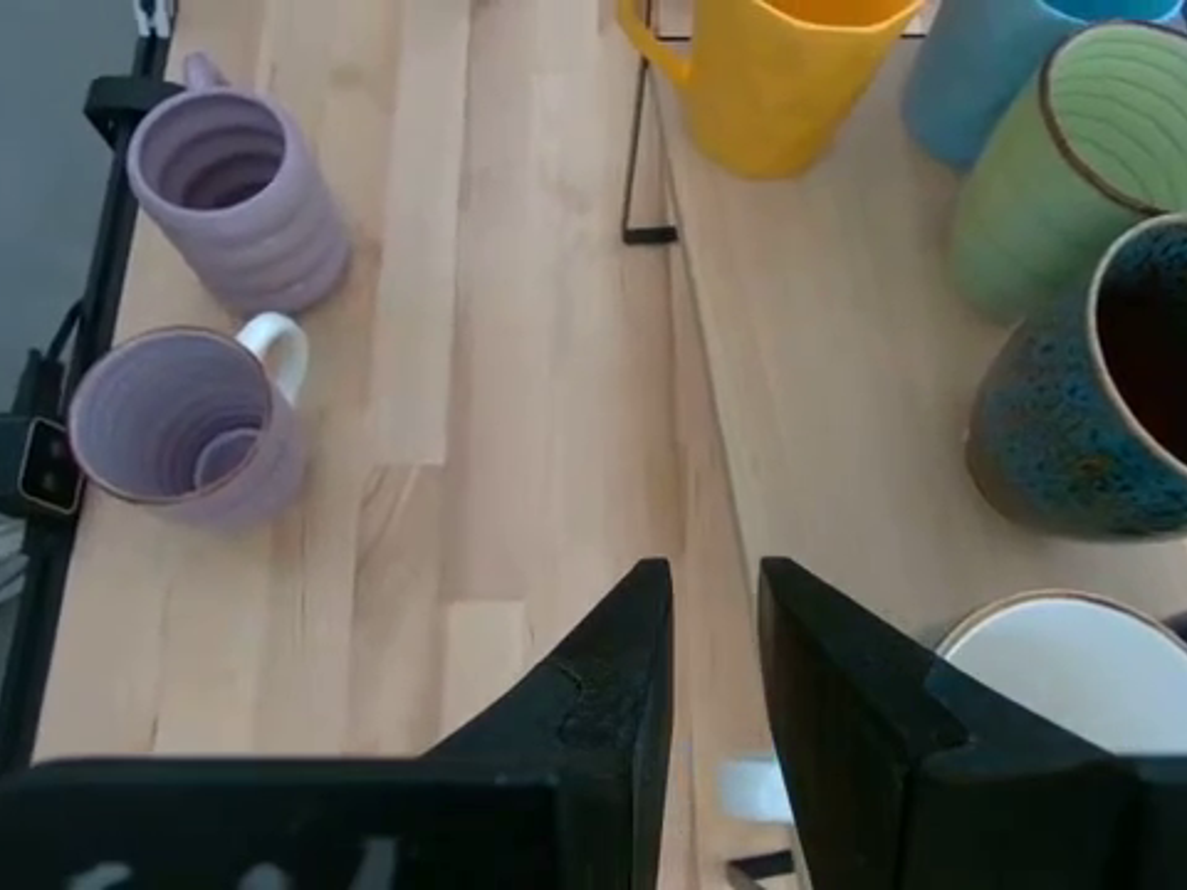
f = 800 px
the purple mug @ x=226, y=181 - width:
0.084 m
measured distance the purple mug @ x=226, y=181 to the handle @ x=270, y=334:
0.120 m
